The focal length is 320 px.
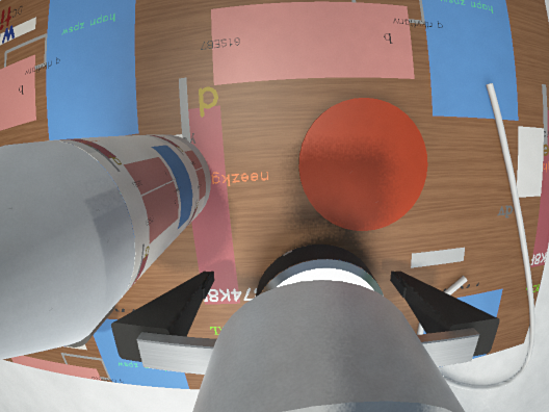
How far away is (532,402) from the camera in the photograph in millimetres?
259

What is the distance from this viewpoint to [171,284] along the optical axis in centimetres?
22.1

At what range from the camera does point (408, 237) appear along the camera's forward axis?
0.21 m

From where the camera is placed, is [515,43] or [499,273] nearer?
[515,43]

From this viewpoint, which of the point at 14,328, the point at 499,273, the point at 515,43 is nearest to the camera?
the point at 14,328

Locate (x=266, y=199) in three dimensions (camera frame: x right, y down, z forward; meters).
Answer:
(-0.005, -0.004, 0.207)

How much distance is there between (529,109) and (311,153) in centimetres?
18.0

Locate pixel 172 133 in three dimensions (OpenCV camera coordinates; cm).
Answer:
(-6.6, -4.7, 19.8)

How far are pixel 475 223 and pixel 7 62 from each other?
39.4 centimetres

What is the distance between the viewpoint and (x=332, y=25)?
0.18 m

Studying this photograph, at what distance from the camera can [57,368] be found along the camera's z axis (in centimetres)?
24.7

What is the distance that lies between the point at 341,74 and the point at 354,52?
0.68 inches

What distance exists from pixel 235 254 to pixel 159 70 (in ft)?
0.44

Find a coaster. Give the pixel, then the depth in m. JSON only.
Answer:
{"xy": [363, 163], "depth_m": 0.197}

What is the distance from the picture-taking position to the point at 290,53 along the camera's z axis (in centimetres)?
18.7

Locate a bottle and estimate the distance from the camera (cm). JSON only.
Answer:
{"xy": [63, 236], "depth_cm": 6.3}

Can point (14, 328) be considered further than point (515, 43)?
No

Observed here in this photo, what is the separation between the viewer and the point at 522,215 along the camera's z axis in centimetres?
20.7

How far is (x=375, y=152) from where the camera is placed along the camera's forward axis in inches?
7.69
